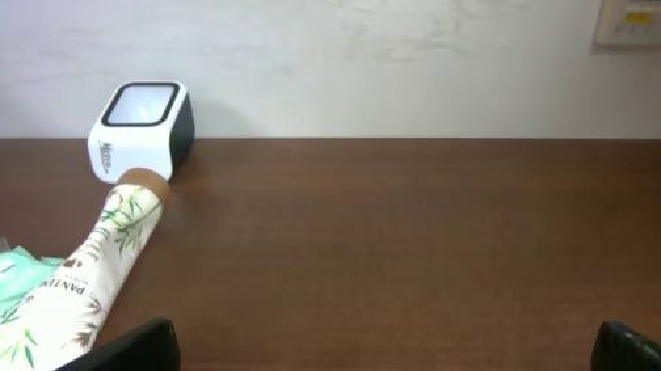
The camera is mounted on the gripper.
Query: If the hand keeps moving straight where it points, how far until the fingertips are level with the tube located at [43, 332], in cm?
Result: 13 cm
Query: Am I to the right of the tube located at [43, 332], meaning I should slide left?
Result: yes
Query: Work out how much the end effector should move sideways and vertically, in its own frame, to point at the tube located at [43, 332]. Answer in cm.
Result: left by 22 cm; down by 13 cm
